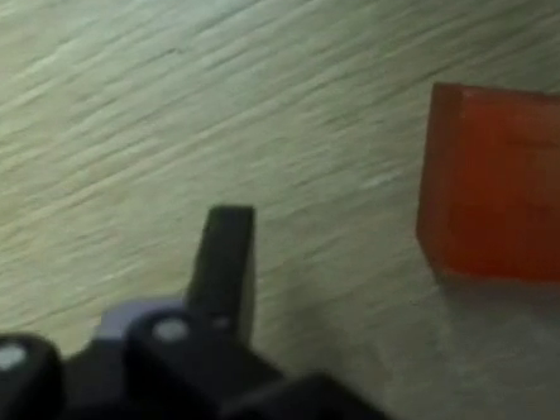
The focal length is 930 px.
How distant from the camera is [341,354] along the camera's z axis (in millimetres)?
235

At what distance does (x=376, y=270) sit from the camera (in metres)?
0.233

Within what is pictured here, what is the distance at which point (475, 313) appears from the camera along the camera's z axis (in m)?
0.234

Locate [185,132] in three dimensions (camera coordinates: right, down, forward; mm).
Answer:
(-24, -20, 231)

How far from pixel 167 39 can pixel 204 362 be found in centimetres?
13.2

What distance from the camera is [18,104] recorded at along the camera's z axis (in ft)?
0.758

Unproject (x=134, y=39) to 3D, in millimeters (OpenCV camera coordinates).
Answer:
(-36, -42, 227)

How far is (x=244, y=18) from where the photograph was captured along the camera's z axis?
225 mm

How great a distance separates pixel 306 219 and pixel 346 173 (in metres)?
0.015

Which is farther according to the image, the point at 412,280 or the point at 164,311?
the point at 412,280

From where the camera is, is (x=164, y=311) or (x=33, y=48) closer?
(x=164, y=311)

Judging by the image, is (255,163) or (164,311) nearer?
(164,311)

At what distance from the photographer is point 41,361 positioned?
0.360 ft

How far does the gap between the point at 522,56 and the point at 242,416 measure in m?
0.158

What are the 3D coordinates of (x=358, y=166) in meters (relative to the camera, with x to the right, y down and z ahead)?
(0.019, -0.011, 0.229)

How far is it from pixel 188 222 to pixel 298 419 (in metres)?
0.141

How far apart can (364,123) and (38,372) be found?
13.5cm

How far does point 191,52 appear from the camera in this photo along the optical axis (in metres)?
0.227

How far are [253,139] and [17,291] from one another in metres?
0.072

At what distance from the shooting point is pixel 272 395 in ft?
0.317

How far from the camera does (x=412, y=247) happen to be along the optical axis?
231mm
